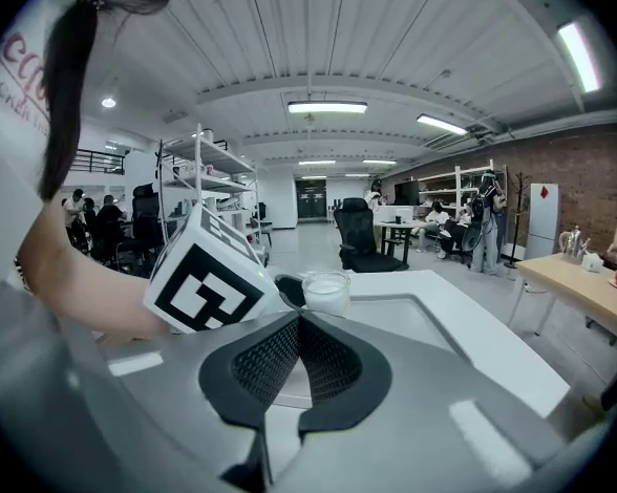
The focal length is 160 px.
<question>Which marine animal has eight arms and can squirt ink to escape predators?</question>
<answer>The octopus</answer>
<question>The point at (214,271) and the point at (198,165): which of them is farther from the lens? Use a full sentence.</question>
<answer>Measured from the camera, the farther of the point at (214,271) and the point at (198,165) is the point at (198,165).</answer>
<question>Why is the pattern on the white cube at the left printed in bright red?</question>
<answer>The pattern on the white cube is black, not bright red.</answer>
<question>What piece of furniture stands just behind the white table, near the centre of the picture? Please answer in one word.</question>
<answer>Chair</answer>
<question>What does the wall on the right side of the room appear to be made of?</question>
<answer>The wall on the right appears to be made of brick.</answer>
<question>Tell me the distance from the camera to the point at (421,241). Answer in feet. Use a full sentence.</question>
<answer>The point at (421,241) appears at a camera distance of 9.7ft.</answer>
